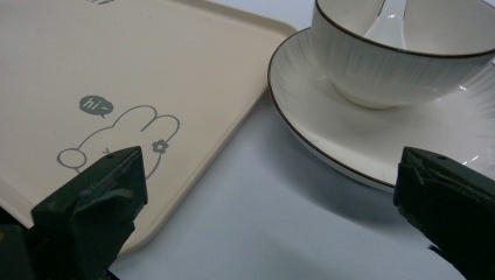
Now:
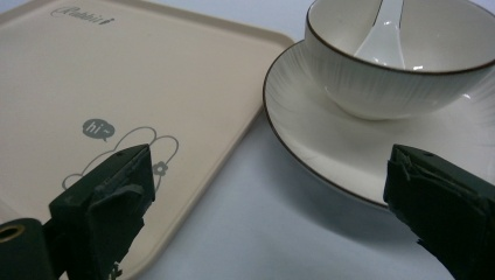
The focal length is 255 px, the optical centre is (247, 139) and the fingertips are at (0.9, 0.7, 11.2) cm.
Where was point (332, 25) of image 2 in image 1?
[339, 12]
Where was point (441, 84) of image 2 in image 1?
[447, 67]
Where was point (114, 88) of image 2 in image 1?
[114, 66]
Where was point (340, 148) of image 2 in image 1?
[342, 134]
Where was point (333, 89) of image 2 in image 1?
[338, 73]
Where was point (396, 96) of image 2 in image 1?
[401, 80]
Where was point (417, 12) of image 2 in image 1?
[420, 6]
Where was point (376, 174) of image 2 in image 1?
[380, 160]
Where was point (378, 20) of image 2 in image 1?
[382, 12]
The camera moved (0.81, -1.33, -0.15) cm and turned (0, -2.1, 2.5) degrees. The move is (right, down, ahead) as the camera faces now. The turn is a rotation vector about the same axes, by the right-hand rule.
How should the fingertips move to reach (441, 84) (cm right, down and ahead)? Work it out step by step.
Same point in image 1: (447, 67)
Lens distortion: small
Without the rotation = (447, 67) rotated by (0, 2.1, -2.5) degrees = (459, 56)
Parallax in y = 56 - 84 = -28 px
Pixels from centre = 56 - 139 = -83 px
Depth = (focal length · move down - pixels from centre · move ahead) / parallax = (255 · (-1.33) - (-83) · (-0.15)) / (-28) = (-339.15 - 12.45) / (-28) = -351.6 / (-28) = 12.6 cm
Right of the camera ≈ 9.8 cm
Down from the camera ≈ -2.7 cm
From the fingertips = (right, down, depth) - fingertips = (9.8, -2.7, 12.6) - (0.9, 0.7, 11.2) = (8.9, -3.4, 1.4) cm
Is that point where the fingertips would close? no
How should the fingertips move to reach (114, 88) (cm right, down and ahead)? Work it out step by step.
Same point in image 1: (114, 66)
Lens distortion: small
Without the rotation = (114, 66) rotated by (0, 2.1, -2.5) degrees = (123, 73)
Parallax in y = 73 - 88 = -15 px
Pixels from centre = 73 - 139 = -66 px
Depth = (focal length · move down - pixels from centre · move ahead) / parallax = (255 · (-1.33) - (-66) · (-0.15)) / (-15) = (-339.15 - 9.9) / (-15) = -349.05 / (-15) = 23.3 cm
Right of the camera = (x - centre x) · depth / focal length = (114 - 247) · 23.3 / 255 = -12.2 cm
Down from the camera = (y - centre y) · depth / focal length = (88 - 139) · 23.3 / 255 = -4.7 cm
From the fingertips = (right, down, depth) - fingertips = (-12.2, -4.7, 23.3) - (0.9, 0.7, 11.2) = (-13.1, -5.4, 12.1) cm
Is that point where the fingertips would close? no
